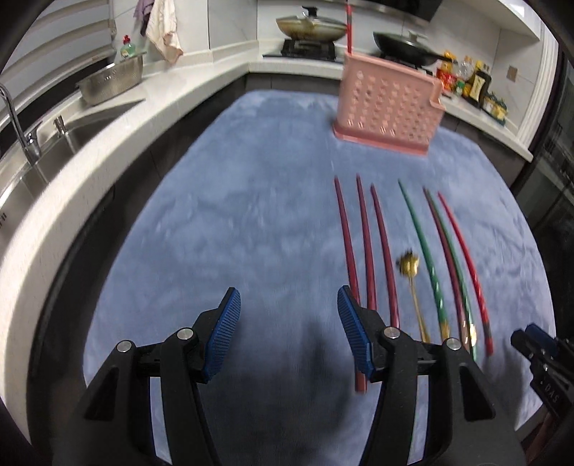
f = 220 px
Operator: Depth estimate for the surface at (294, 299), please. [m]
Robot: 0.181
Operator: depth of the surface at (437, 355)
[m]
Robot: 0.061
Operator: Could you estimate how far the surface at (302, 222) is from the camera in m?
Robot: 0.230
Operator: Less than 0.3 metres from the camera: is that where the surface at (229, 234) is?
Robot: yes
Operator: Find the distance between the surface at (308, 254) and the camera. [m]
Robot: 0.208
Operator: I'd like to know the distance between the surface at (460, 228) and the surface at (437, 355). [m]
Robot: 0.258
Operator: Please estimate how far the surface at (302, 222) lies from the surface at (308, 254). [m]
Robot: 0.038
